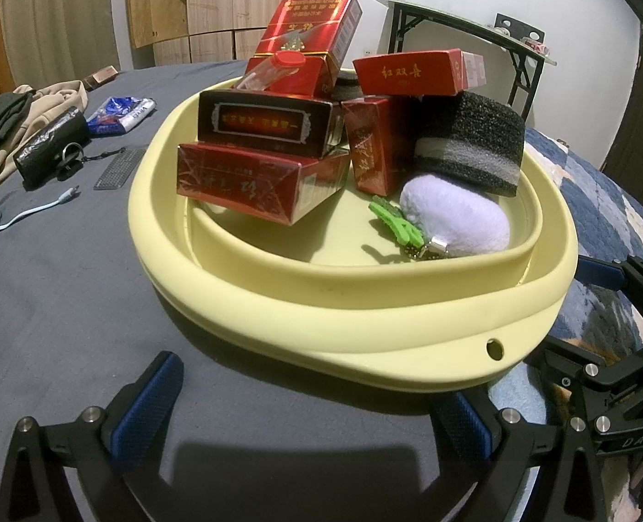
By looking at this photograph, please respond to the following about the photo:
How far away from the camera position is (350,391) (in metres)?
0.099

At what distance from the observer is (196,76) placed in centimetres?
28.8

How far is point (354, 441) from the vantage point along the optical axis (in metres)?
0.087

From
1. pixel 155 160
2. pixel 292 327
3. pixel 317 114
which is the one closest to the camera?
pixel 292 327

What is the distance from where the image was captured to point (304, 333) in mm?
69

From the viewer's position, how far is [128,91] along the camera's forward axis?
0.268 m

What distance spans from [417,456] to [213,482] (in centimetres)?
7.7

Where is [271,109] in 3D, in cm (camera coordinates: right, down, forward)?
(-1.7, -5.5, 9.1)

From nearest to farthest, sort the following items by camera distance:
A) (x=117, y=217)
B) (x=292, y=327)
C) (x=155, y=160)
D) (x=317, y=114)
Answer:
1. (x=292, y=327)
2. (x=317, y=114)
3. (x=155, y=160)
4. (x=117, y=217)

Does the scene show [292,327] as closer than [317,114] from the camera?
Yes

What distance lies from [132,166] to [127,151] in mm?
31

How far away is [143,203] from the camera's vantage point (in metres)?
0.096

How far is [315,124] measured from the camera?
0.303 ft

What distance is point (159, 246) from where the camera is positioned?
8.4 centimetres

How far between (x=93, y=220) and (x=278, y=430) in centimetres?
16.8

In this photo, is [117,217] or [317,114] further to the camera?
[117,217]

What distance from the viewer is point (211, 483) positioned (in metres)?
0.070

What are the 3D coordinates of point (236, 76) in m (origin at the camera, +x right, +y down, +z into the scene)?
(-0.101, -0.234, 0.285)

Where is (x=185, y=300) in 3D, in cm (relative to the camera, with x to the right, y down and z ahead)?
(-3.9, 1.1, 7.3)

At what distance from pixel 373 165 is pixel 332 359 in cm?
10.8

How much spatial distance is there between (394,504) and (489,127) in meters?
0.169

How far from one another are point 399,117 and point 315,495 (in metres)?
0.174

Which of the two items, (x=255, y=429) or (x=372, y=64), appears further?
(x=372, y=64)
